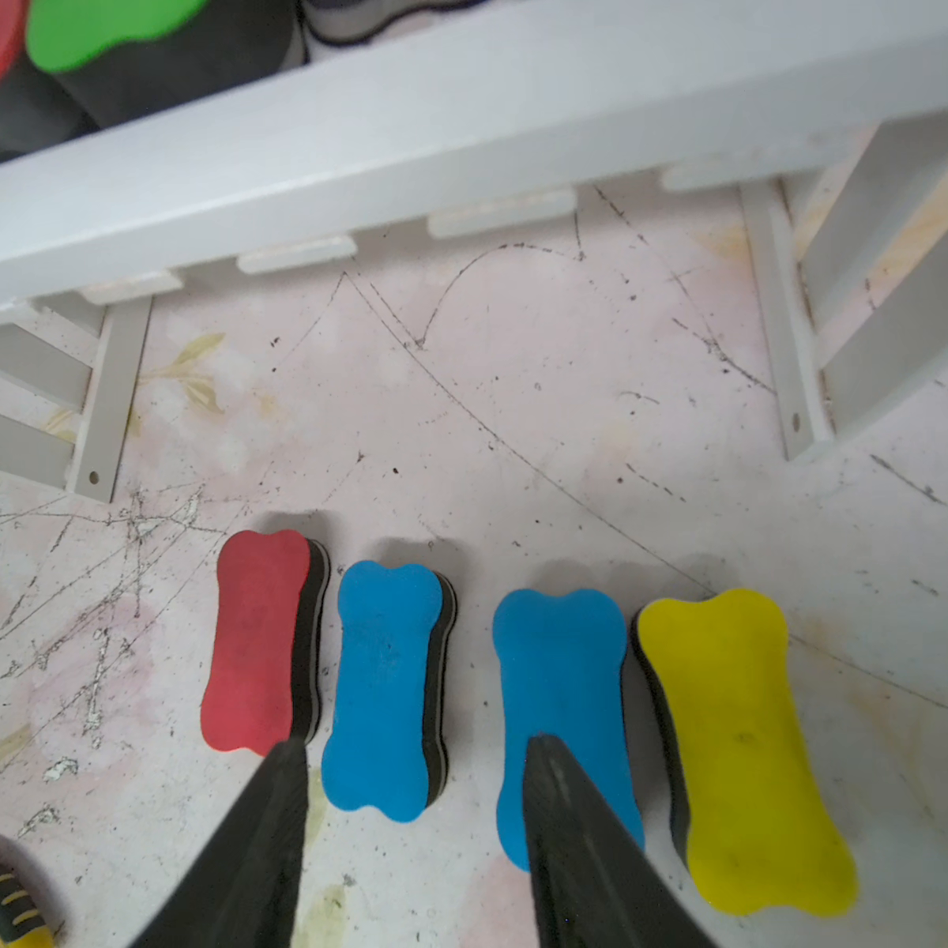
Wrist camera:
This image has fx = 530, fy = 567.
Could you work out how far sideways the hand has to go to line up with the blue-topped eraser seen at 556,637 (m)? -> 0.04 right
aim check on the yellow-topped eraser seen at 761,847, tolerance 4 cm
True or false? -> false
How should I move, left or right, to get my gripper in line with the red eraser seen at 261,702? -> left
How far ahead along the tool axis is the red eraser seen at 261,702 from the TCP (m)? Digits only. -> 0.07
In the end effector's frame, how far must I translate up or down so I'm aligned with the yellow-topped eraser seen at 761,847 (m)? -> 0.05 down
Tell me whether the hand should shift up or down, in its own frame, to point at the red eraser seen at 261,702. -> down
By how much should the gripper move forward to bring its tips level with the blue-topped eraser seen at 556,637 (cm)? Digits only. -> 6
